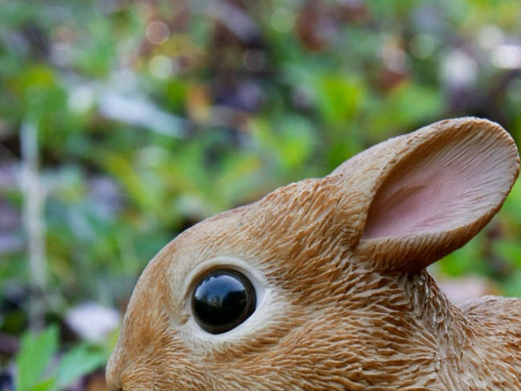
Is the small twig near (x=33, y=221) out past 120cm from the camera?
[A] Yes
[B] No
B
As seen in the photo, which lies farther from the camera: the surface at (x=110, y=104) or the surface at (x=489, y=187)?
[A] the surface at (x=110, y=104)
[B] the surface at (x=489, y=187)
A
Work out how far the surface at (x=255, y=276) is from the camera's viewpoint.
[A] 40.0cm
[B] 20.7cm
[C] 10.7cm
A
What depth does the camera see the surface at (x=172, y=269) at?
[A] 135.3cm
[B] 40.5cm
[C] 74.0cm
B
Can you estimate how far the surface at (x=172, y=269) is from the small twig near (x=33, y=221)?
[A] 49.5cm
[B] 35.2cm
B
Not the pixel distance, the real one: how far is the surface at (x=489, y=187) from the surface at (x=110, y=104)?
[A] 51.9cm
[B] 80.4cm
A
